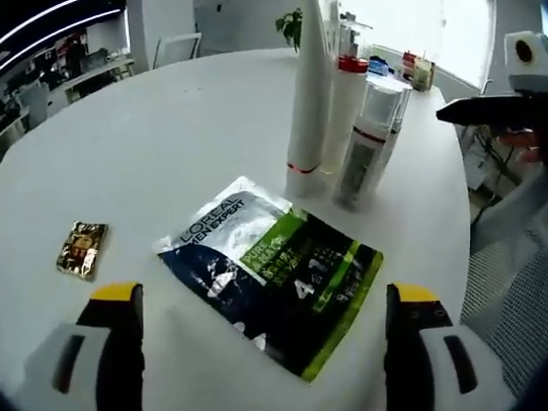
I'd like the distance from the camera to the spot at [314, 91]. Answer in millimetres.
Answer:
135
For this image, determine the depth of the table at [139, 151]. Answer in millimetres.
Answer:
261
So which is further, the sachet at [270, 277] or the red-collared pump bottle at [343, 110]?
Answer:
red-collared pump bottle
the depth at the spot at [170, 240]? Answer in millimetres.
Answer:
169
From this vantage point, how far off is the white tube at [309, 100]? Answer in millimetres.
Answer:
142
